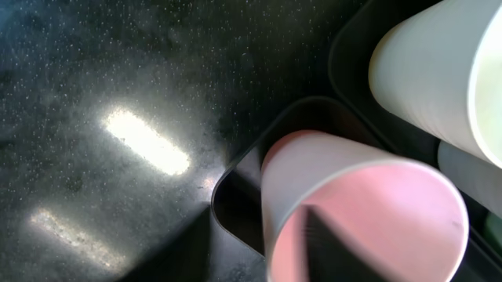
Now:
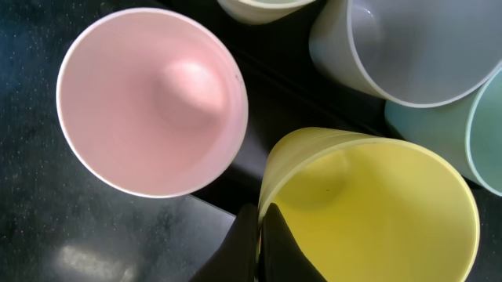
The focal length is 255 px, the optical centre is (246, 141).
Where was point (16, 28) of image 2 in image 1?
[144, 59]
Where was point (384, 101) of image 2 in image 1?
[486, 209]
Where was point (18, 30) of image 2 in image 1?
[145, 61]
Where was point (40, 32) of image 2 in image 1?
[166, 68]
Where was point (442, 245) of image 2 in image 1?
out of view
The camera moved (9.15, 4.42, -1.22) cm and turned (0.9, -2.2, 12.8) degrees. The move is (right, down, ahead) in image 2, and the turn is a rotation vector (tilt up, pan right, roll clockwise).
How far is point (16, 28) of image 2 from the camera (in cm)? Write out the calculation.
In image 1: (144, 59)
Lens distortion: small
With the camera's turn undone = (144, 59) rotated by (-0.9, 2.2, -12.8) degrees = (141, 88)
Disparity in x = 141 - 16 = 125 px
Pixels from centre = 141 - 246 = -105 px
Depth = (focal length * move right - pixels from centre * move ahead) / disparity = (255 * 9.15 - (-105) * (-1.22)) / 125 = (2333.25 - 128.1) / 125 = 2205.15 / 125 = 17.6 cm
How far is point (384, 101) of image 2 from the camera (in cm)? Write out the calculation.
In image 1: (486, 209)
Lens distortion: small
With the camera's turn undone = (486, 209) rotated by (-0.9, 2.2, -12.8) degrees = (516, 158)
Disparity in x = 516 - 384 = 132 px
Pixels from centre = 516 - 246 = 270 px
Depth = (focal length * move right - pixels from centre * move ahead) / disparity = (255 * 9.15 - 270 * (-1.22)) / 132 = (2333.25 - (-329.4)) / 132 = 2662.65 / 132 = 20.2 cm
